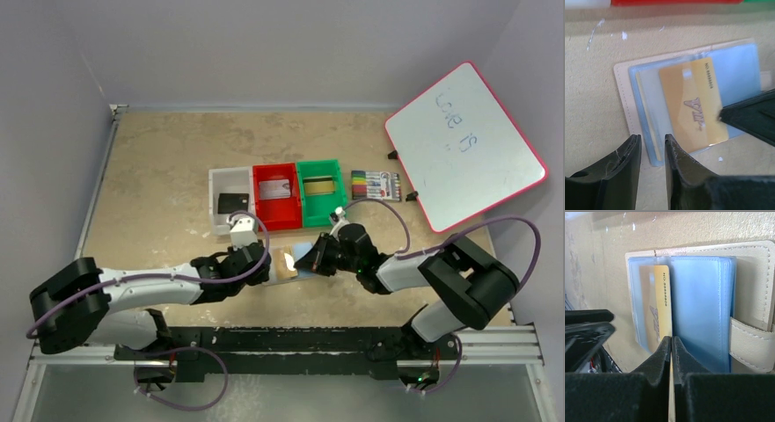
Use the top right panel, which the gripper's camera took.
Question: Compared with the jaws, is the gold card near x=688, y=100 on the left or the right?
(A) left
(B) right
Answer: B

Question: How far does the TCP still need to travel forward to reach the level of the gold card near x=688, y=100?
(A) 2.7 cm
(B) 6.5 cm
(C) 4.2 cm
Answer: C

